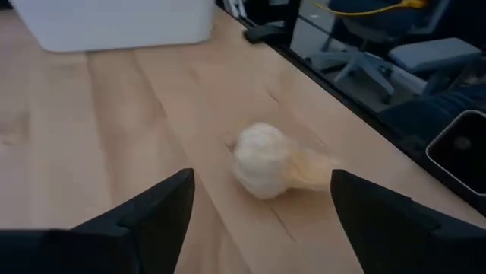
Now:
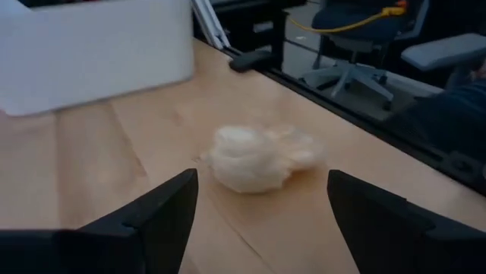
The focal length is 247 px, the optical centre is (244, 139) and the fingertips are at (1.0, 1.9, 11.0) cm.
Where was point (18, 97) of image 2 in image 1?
[56, 36]
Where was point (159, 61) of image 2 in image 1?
[183, 22]
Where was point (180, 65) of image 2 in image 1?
[199, 29]
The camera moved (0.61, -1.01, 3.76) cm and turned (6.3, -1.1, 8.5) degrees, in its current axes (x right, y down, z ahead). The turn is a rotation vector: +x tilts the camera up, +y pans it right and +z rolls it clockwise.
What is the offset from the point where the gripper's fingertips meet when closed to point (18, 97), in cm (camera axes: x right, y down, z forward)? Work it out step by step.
Same point in image 1: (56, 36)
Lens distortion: small
With the camera's turn undone = (56, 36) rotated by (-6.3, 1.1, -8.5) degrees = (59, 94)
Disparity in x = 59 − 18 = 41 px
Pixels from centre = 59 − 244 = -185 px
Depth = (focal length × move right − pixels from centre × move ahead) ÷ disparity = (247 × 0.61 − (-185) × 3.76) ÷ 41 = (150.67 − (-695.6)) ÷ 41 = 846.27 ÷ 41 = 20.6 cm
Right of the camera ≈ -19.1 cm
Down from the camera ≈ -3.5 cm
Offset = (right, down, depth) − fingertips = (-19.1, -3.5, 20.6) − (1.0, 1.9, 11.0) = (-20.1, -5.4, 9.6) cm
If I closed now, would that point be between the fingertips? no
